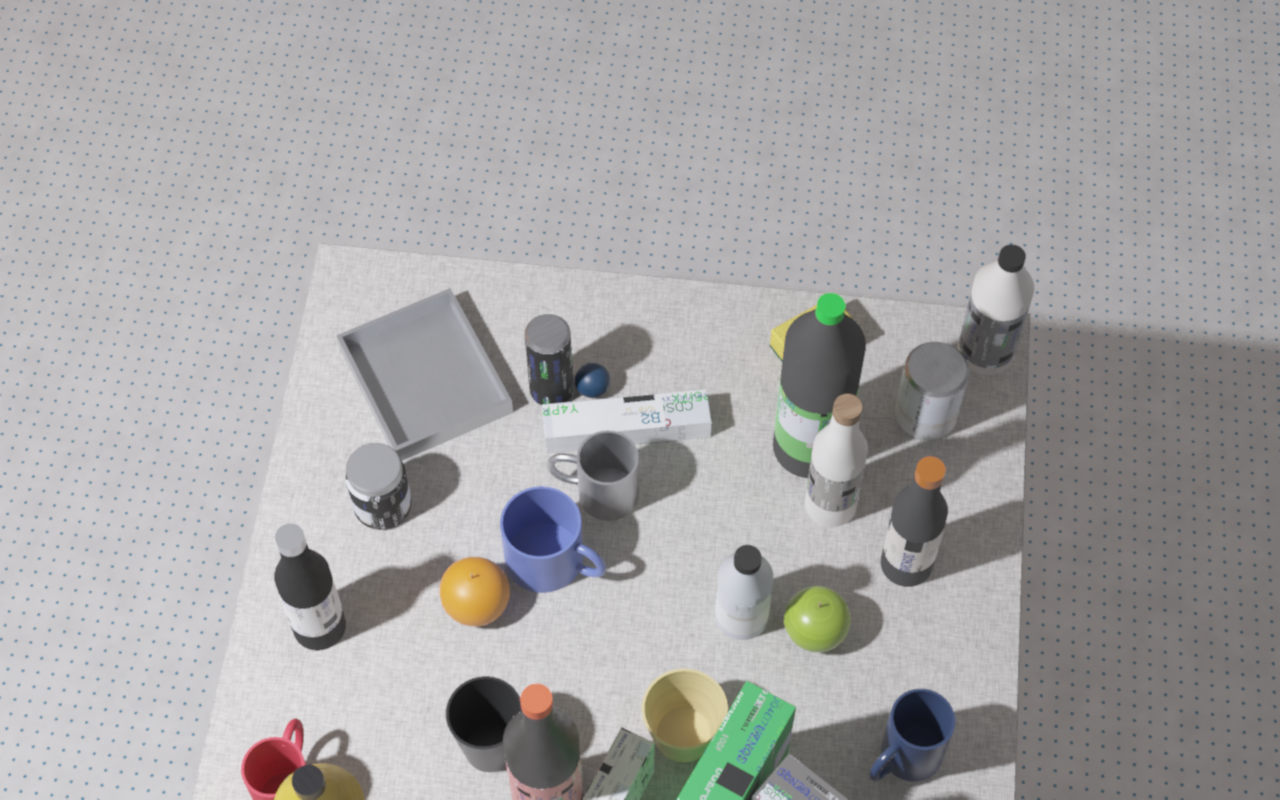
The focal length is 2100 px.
**Question:** Tell me if the tray would slide into a 0.2 m opening without touching the sides. Write 1 for yes and 0 for no.
**Answer:** 1

**Question:** Looking at the picture, what's the actual width of the jar in m?
**Answer:** Around 0.07 m

**Question:** How far into the scene is the jar, counting from the camera in m?
**Answer:** Around 2.33 m

